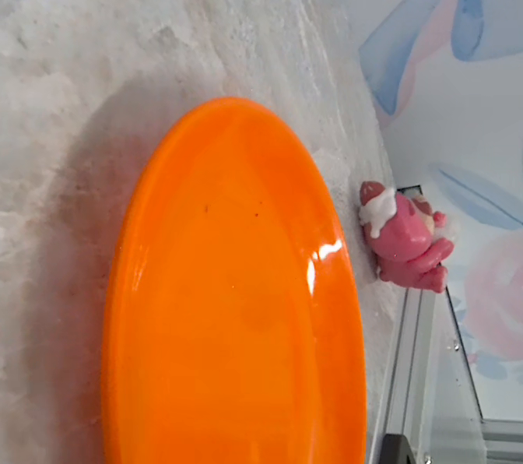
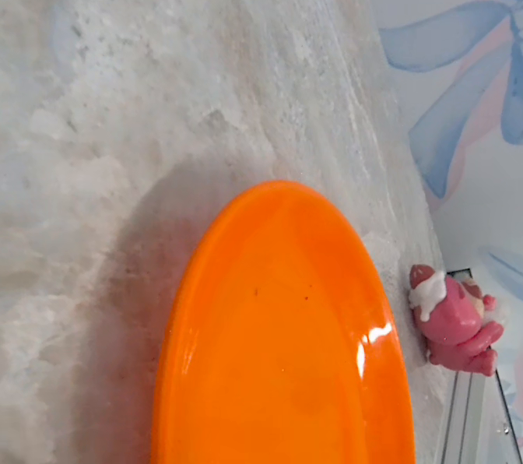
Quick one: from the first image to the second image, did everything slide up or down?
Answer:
down
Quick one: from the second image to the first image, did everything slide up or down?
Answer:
up
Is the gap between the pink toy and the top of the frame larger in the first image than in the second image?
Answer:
no
